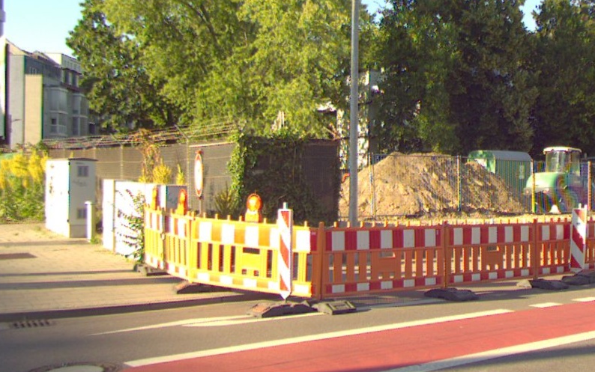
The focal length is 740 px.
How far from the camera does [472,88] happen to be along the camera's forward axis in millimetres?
51029

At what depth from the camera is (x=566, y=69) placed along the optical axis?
166 feet

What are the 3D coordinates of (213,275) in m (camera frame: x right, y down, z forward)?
(-1.17, 1.22, 10.83)

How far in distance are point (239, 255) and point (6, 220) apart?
1175 centimetres

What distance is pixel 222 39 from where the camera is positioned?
149ft

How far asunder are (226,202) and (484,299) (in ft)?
16.5

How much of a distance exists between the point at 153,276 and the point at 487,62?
4109 cm

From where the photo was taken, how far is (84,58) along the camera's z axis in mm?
53134

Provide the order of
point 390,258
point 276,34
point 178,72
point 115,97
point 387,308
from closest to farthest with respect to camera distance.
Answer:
point 387,308 < point 390,258 < point 276,34 < point 178,72 < point 115,97

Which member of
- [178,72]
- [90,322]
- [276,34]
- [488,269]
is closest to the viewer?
[90,322]

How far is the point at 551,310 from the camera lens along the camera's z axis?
9.09 m

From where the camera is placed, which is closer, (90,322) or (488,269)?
(90,322)

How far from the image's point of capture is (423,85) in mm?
46212

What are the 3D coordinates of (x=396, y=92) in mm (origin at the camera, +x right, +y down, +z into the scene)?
(6396, -5738, 47120)

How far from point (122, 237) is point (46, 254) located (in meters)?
2.18

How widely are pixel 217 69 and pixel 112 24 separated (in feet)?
32.9

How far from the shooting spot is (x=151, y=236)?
1249cm

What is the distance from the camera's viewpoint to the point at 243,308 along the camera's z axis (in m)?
9.76

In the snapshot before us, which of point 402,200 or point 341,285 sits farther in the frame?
point 402,200

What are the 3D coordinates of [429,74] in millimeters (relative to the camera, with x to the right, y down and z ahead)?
(8122, -6619, 45044)

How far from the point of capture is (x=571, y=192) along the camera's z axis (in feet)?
94.5

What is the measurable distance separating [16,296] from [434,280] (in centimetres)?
571

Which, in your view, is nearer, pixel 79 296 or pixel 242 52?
pixel 79 296
